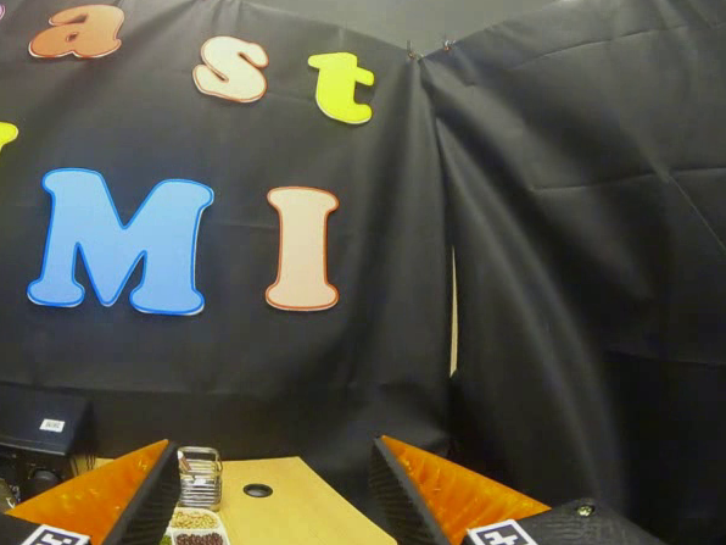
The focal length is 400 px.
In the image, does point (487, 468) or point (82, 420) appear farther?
point (487, 468)

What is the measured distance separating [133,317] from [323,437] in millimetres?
510

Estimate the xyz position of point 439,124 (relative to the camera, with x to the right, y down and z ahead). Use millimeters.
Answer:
(249, -495, 1084)

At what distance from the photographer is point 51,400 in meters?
0.400

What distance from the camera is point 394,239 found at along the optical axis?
3.096ft

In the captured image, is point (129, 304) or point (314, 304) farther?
point (314, 304)

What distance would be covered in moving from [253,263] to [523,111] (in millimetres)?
823

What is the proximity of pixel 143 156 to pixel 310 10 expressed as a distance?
84.7 centimetres

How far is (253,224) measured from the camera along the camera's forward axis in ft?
2.508

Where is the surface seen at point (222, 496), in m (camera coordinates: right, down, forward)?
(-0.216, 0.436, 0.528)

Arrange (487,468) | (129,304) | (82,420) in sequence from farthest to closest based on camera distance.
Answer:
(487,468) → (129,304) → (82,420)

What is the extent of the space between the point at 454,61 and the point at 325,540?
141.0cm

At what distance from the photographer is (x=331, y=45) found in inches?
39.08

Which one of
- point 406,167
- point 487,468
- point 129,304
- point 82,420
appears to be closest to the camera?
point 82,420

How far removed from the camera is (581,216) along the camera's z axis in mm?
775

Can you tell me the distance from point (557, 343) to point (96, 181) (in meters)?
1.025

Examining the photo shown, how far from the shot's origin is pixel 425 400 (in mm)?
908

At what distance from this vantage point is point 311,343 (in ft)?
2.620

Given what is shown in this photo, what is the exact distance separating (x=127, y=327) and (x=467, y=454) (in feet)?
2.790

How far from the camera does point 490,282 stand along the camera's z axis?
87.7cm

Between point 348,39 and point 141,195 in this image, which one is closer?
point 141,195

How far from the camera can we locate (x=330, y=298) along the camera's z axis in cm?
83.7

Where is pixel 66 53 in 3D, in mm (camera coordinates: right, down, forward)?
(-644, -611, 570)
